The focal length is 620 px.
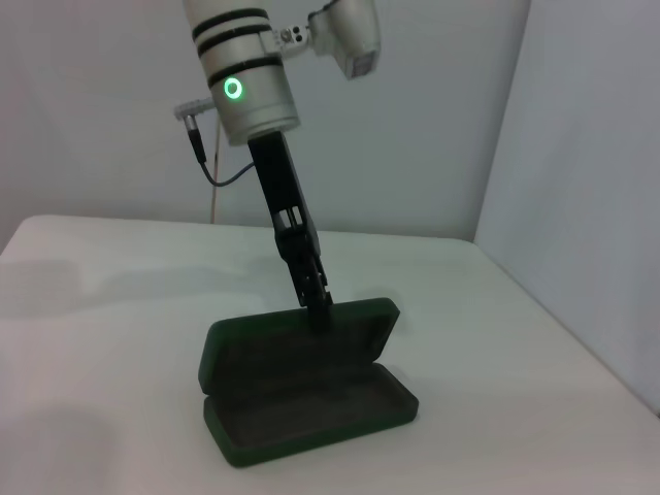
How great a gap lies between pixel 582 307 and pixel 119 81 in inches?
23.12

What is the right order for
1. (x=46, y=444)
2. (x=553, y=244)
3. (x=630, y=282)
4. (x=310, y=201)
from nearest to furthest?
(x=46, y=444)
(x=630, y=282)
(x=553, y=244)
(x=310, y=201)

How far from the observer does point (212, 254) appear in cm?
75.5

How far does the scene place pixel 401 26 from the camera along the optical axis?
786 millimetres

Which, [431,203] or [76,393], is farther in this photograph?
[431,203]

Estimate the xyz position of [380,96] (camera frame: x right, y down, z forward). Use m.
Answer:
(0.057, -0.201, 0.824)

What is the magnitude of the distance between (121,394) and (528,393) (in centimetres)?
34.9

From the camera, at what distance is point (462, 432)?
49.7 centimetres

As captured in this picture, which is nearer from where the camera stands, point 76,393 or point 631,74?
point 76,393

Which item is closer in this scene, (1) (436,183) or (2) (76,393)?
(2) (76,393)

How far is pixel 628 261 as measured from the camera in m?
0.602

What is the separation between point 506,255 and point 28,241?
584 mm

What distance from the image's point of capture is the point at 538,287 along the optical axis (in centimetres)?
75.6

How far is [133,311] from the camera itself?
594mm

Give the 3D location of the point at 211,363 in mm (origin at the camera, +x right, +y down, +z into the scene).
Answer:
(-91, 83, 454)

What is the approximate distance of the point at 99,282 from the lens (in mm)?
640

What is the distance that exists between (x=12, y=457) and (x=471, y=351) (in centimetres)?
41.0

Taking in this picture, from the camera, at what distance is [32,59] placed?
0.713 metres

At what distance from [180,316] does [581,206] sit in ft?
1.423

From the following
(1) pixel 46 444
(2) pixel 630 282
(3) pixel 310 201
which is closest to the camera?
(1) pixel 46 444

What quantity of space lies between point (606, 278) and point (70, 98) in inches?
24.81

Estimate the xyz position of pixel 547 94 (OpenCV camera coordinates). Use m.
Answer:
(0.250, -0.184, 0.748)

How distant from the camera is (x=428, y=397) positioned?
1.756 feet
